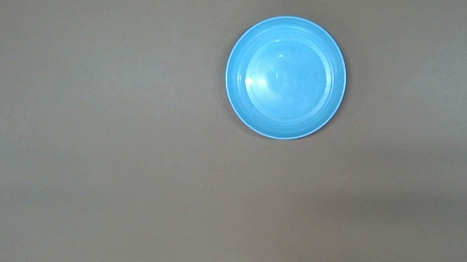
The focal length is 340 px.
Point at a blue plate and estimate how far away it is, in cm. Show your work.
Position in the image: (285, 67)
Endpoints: (286, 16), (286, 138)
Apparent size = 138 - 16 = 122 px
True size ~ 19.8 cm
Distance = focal length * true size / apparent size = 340 * 19.8 / 122 = 55.2 cm
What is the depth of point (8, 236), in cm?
65.8
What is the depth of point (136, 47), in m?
0.587
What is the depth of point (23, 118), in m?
0.617
